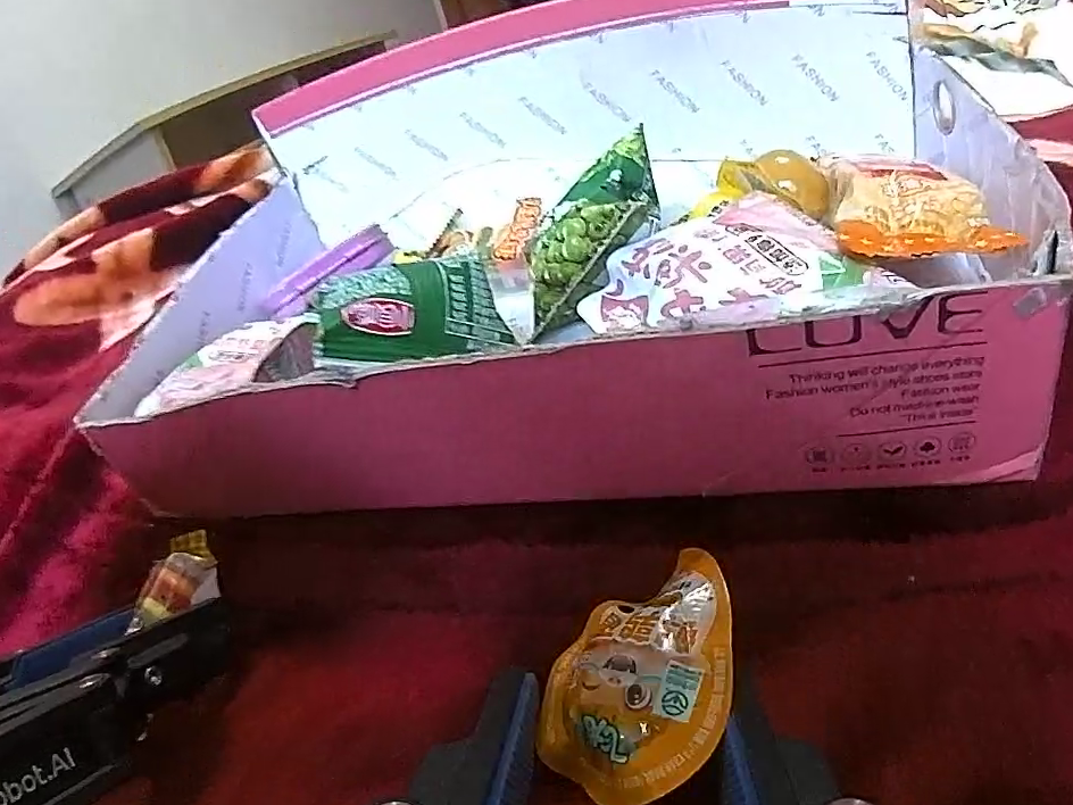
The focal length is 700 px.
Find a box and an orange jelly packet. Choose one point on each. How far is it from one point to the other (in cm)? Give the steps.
Box: at (938, 391), depth ~ 12.3 cm
Orange jelly packet: at (640, 694), depth ~ 10.9 cm
Difference across the image ~ 7.7 cm
Depth difference = 12.3 - 10.9 = 1.4 cm
Total distance = sqrt(difference across the image**2 + depth difference**2) = sqrt(7.7**2 + 1.4**2) = 7.8 cm
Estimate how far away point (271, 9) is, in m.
1.714
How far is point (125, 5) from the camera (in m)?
1.160
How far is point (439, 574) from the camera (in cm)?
16.8
